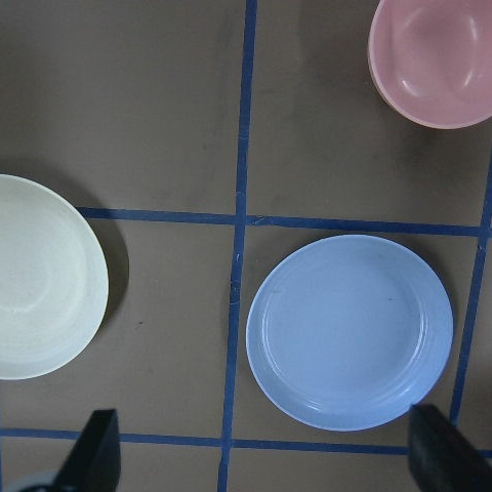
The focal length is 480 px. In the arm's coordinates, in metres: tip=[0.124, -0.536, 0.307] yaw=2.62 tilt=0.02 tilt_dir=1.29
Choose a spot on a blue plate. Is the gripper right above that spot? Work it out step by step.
Blue plate: at (350, 327)
Where the gripper would land: (238, 266)
Offset right in the picture ≈ 0.110 m
Offset up in the picture ≈ -0.065 m
Picture right, in the arm's axes = (cos(yaw), sin(yaw)) = (cos(2.62), sin(2.62)) = (-0.867, 0.498)
Picture up, in the arm's axes = (-sin(yaw), cos(yaw)) = (-0.498, -0.867)
Move = offset right × picture right + offset up × picture up = 0.110 × (-0.867, 0.498) + (-0.065) × (-0.498, -0.867) = (-0.063, 0.111) m
Goal = tip + move = (0.124, -0.536) + (-0.063, 0.111) = (0.061, -0.425) m
Distance to move = √((-0.063)² + 0.111²) = 0.128 m
Lined up (within 0.02 m)? 0.128 ≥ 0.02, so no
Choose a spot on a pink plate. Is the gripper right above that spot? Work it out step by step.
Pink plate: at (450, 60)
Where the gripper would land: (238, 266)
Offset right in the picture ≈ 0.191 m
Offset up in the picture ≈ 0.184 m
Picture right, in the arm's axes = (cos(yaw), sin(yaw)) = (cos(2.62), sin(2.62)) = (-0.867, 0.498)
Picture up, in the arm's axes = (-sin(yaw), cos(yaw)) = (-0.498, -0.867)
Move = offset right × picture right + offset up × picture up = 0.191 × (-0.867, 0.498) + 0.184 × (-0.498, -0.867) = (-0.257, -0.064) m
Goal = tip + move = (0.124, -0.536) + (-0.257, -0.064) = (-0.133, -0.600) m
Distance to move = √((-0.257)² + (-0.064)²) = 0.265 m
Lined up (within 0.02 m)? 0.265 ≥ 0.02, so no
